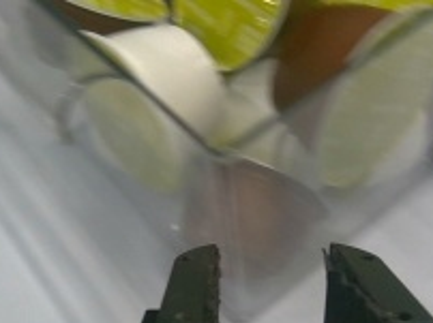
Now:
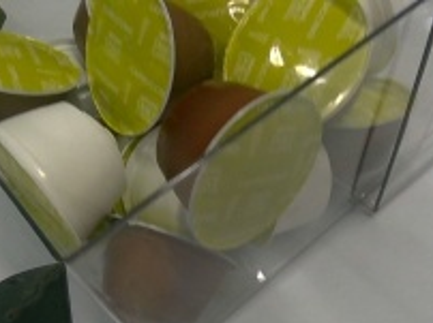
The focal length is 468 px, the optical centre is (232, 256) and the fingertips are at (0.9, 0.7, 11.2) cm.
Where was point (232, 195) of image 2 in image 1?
[361, 120]
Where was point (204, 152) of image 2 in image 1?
[349, 65]
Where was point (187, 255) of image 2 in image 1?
[289, 195]
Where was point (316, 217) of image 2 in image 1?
[399, 173]
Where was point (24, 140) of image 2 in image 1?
[135, 53]
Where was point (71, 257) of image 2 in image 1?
[223, 152]
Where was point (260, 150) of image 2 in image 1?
[396, 72]
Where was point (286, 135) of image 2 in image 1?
[420, 60]
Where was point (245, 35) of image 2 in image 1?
out of view
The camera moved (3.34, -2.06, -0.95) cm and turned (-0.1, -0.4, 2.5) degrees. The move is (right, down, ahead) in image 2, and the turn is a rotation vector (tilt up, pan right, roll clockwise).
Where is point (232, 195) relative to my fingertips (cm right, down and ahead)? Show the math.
Match in image 1: (361, 120)
Lens distortion: small
Corrected for the turn = (361, 120) rotated by (0.1, 0.4, -2.5) degrees = (358, 113)
Parallax in x = 358 − 232 = 126 px
Pixels from centre = 358 − 232 = 126 px
Depth = (focal length × move right − pixels from centre × move ahead) / parallax = (468 × 3.34 − 126 × (-0.95)) / 126 = (1563.12 − (-119.7)) / 126 = 1682.82 / 126 = 13.4 cm
Right of the camera = (x − centre x) × depth / focal length = (232 − 232) × 13.4 / 468 = 0.0 cm
Down from the camera = (y − centre y) × depth / focal length = (195 − 256) × 13.4 / 468 = -1.7 cm
Offset = (right, down, depth) − fingertips = (0.0, -1.7, 13.4) − (0.9, 0.7, 11.2) = (-0.9, -2.4, 2.2) cm
Is that point where the fingertips would close? no
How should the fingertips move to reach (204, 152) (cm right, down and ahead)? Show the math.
Match in image 1: (349, 65)
Lens distortion: small
Corrected for the turn = (349, 65) rotated by (0.1, 0.4, -2.5) degrees = (344, 59)
Parallax in x = 344 − 204 = 140 px
Pixels from centre = 344 − 232 = 112 px
Depth = (focal length × move right − pixels from centre × move ahead) / parallax = (468 × 3.34 − 112 × (-0.95)) / 140 = (1563.12 − (-106.4)) / 140 = 1669.52 / 140 = 11.9 cm
Right of the camera = (x − centre x) × depth / focal length = (204 − 232) × 11.9 / 468 = -0.7 cm
Down from the camera = (y − centre y) × depth / focal length = (152 − 256) × 11.9 / 468 = -2.6 cm
Offset = (right, down, depth) − fingertips = (-0.7, -2.6, 11.9) − (0.9, 0.7, 11.2) = (-1.6, -3.3, 0.7) cm
Is that point where the fingertips would close? no
